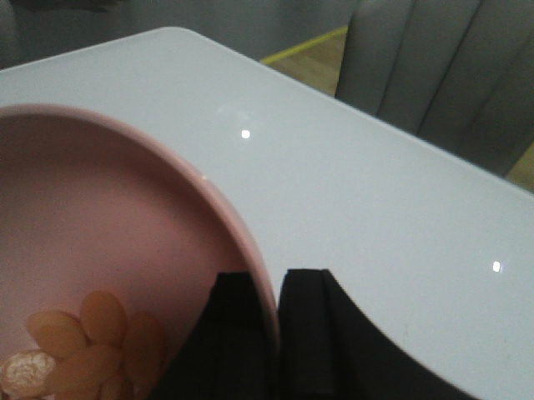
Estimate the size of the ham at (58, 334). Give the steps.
Actual span ≈ 1.8 cm
Edges: (48, 312), (68, 356)
Span in pixels = √((68 − 48)² + (356 − 312)²) = 48 px
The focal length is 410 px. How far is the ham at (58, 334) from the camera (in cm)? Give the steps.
Depth = focal length × actual span ÷ span in pixels = 410 × 1.8 ÷ 48 = 15.4 cm
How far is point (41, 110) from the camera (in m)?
0.112
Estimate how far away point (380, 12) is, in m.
0.957
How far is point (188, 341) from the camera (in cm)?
9.0
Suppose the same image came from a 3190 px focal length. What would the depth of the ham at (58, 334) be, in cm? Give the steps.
Depth = focal length × actual span ÷ span in pixels = 3190 × 1.8 ÷ 48 = 119.6 cm
